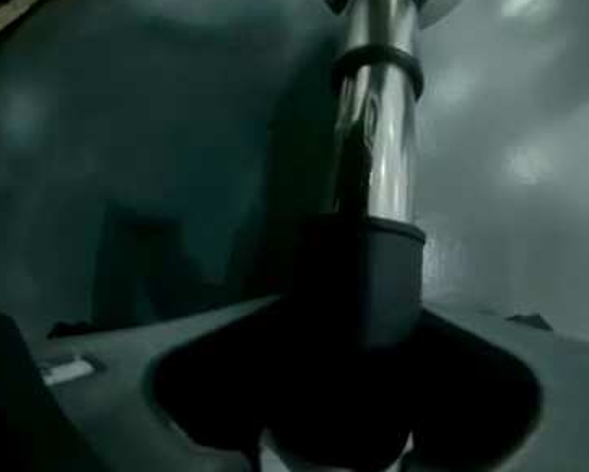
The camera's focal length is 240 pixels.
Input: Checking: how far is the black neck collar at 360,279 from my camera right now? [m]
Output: It's roughly 0.072 meters from the lens.
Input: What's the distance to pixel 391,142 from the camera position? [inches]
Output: Maybe 3.1 inches.
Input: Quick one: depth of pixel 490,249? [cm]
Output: About 15.1 centimeters.
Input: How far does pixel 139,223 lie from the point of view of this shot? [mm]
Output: Somewhere near 155 millimeters.
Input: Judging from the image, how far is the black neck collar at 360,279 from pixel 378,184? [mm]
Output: ~32 millimeters
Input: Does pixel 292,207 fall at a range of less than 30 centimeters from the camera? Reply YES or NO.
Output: YES.
